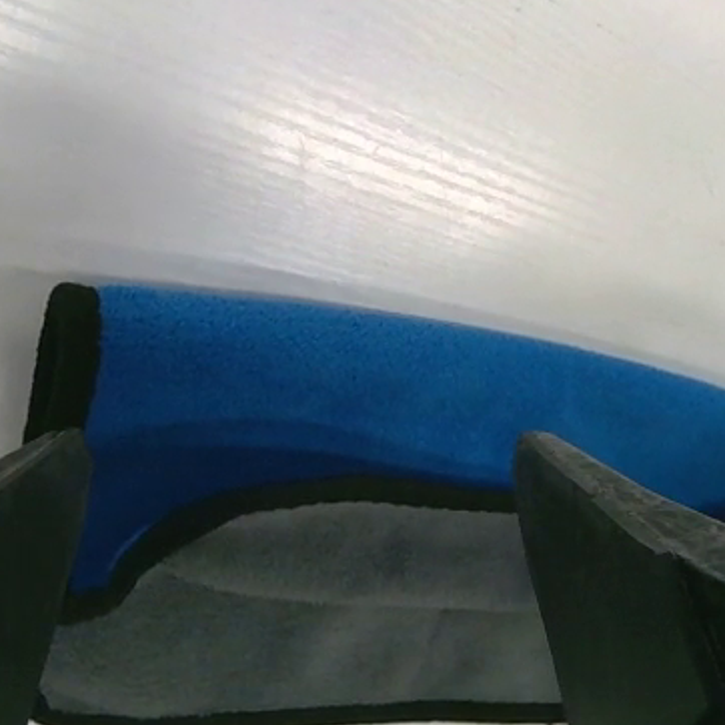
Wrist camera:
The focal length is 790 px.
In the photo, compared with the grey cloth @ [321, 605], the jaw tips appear higher.
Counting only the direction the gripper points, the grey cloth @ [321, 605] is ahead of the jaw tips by 0.4 inches.
